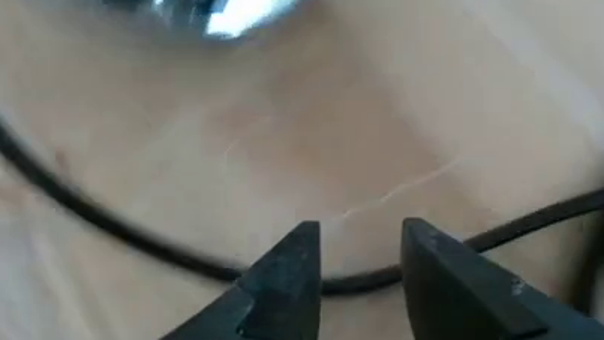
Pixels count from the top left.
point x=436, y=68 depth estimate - 14 centimeters
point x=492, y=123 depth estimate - 13 centimeters
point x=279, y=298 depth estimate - 7 centimeters
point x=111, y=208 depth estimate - 12 centimeters
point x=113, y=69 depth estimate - 14 centimeters
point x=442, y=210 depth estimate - 12 centimeters
